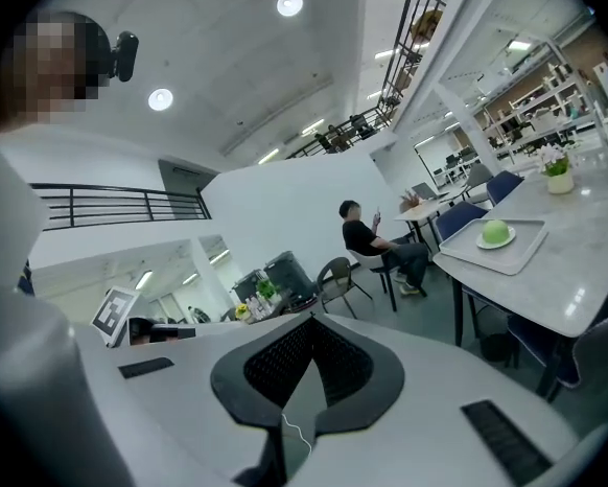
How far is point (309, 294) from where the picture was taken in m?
2.857

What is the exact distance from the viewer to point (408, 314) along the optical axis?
4.076 feet

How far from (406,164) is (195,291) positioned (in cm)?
849.3

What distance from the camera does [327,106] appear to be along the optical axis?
487.9 centimetres

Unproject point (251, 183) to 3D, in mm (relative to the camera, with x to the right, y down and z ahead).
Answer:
(-1174, -1314, 3259)

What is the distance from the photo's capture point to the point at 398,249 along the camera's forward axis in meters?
1.319

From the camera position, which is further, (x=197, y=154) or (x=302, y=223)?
(x=197, y=154)

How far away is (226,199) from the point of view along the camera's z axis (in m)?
3.429

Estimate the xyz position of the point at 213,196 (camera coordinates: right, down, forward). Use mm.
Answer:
(-2230, -1121, 3511)

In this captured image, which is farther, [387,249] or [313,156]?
[313,156]

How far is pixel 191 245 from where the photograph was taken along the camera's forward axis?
2932 mm

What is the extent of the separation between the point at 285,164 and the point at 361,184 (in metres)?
1.642

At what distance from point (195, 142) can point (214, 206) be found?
2.723 m

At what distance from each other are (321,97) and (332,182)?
4.216m

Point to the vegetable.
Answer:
(496, 233)

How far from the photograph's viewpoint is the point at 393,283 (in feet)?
6.102

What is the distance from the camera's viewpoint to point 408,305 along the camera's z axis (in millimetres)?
1340

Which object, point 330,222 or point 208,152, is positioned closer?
point 330,222
